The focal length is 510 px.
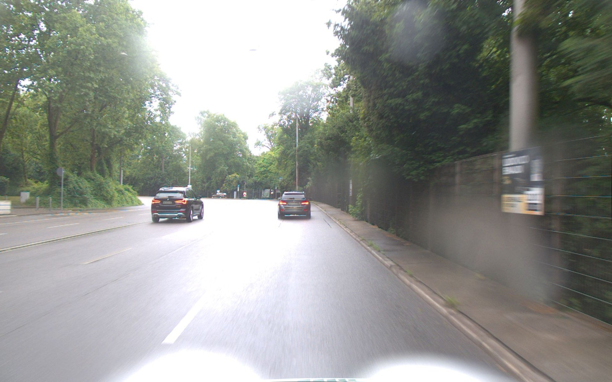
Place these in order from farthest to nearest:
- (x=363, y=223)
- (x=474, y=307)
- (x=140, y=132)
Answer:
(x=140, y=132) > (x=363, y=223) > (x=474, y=307)

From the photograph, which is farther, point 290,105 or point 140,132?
point 290,105

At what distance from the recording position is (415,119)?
11586 mm

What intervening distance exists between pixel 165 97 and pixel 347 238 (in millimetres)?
46843

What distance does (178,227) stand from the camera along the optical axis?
20.7 metres

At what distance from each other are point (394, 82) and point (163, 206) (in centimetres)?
1557

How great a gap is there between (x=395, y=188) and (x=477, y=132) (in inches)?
213

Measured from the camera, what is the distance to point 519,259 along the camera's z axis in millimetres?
8079

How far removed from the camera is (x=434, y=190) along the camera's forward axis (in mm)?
12037

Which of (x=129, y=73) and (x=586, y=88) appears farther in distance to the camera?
(x=129, y=73)

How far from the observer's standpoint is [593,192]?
8757mm

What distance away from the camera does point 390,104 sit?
11459mm

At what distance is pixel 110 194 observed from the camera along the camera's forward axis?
170ft

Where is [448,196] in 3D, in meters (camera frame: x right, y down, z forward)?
(3.25, 0.19, 12.16)

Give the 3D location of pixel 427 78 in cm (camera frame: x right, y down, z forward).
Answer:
(245, -218, 1077)

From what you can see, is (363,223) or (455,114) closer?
(455,114)

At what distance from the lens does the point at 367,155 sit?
16.5 meters

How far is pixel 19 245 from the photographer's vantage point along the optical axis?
1377cm

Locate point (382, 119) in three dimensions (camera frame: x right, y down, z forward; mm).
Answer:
(1658, -1498, 11884)

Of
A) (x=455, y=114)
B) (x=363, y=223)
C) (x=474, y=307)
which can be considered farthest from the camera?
(x=363, y=223)

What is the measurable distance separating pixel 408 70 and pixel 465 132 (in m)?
1.85

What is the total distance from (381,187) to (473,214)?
7786 millimetres

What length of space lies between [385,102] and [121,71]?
39.6 meters
